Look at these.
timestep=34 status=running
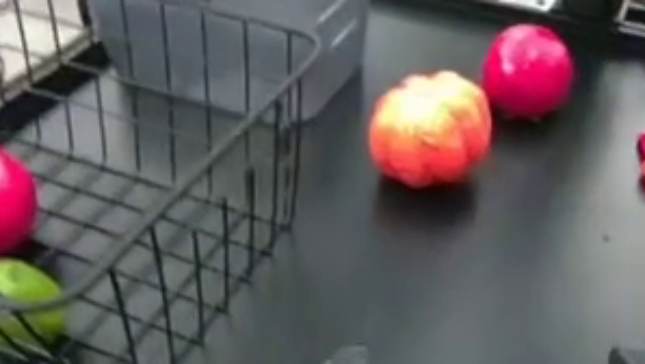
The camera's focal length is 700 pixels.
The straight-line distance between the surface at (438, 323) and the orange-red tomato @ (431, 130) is 12.8 cm.
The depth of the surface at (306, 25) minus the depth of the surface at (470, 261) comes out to 19.2 cm.
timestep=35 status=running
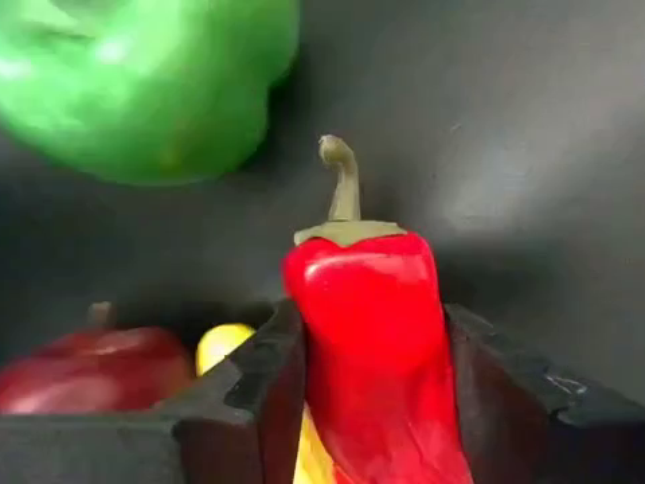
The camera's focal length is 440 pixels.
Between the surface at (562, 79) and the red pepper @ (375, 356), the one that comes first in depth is the red pepper @ (375, 356).
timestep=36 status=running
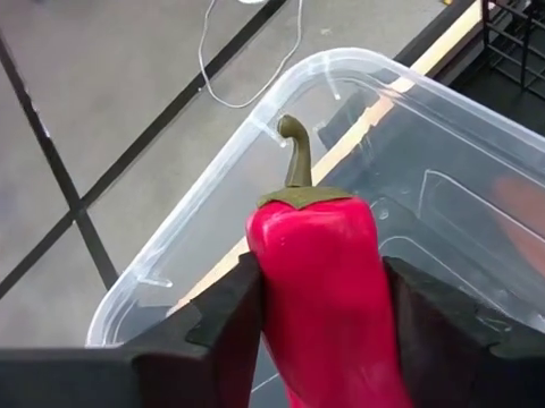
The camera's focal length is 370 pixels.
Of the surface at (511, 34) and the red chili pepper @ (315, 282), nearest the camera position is the red chili pepper @ (315, 282).
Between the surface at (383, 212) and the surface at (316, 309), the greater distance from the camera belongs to the surface at (383, 212).
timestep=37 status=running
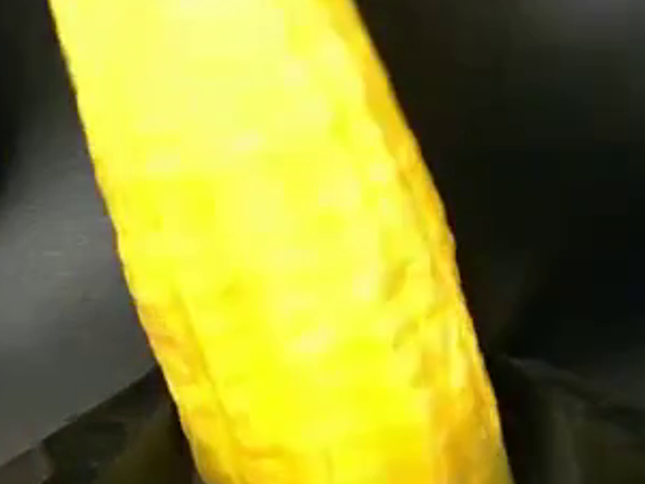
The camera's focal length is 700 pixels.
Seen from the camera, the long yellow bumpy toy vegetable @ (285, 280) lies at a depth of 7.0 cm.
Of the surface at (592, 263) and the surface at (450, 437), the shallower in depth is the surface at (450, 437).
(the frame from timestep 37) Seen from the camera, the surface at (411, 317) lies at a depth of 7.4 cm.
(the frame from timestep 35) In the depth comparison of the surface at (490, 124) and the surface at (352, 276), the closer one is the surface at (352, 276).
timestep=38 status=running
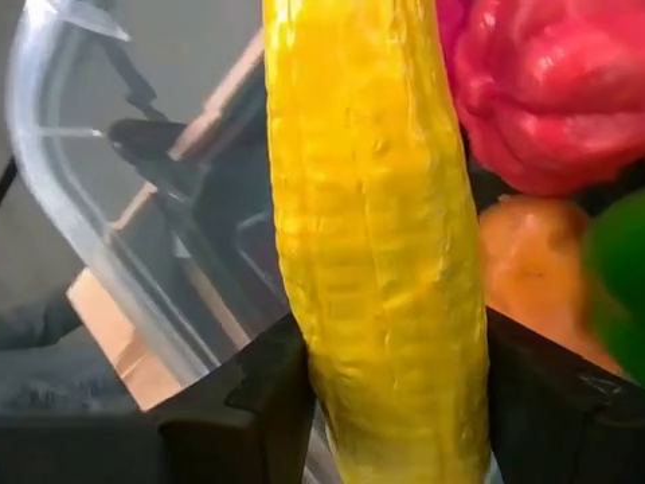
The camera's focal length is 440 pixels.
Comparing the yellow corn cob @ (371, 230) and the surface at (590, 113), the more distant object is the surface at (590, 113).
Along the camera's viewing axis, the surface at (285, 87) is 7.2 cm out.
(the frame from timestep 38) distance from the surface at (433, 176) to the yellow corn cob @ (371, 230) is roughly 1.3 cm
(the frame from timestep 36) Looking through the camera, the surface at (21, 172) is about 196.5 cm away.
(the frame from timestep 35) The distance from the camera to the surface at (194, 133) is 10.8 cm.
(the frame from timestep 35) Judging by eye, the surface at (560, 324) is 14.9 cm from the camera.
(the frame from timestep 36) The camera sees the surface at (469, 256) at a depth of 23.7 cm.
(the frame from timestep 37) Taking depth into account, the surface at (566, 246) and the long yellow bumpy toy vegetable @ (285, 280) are 4.7 cm apart.
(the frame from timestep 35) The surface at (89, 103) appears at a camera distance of 9.4 cm.
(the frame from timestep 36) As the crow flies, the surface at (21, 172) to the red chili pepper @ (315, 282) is 229.9 cm.
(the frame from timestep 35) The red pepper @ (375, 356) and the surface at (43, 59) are 9.2 cm apart.
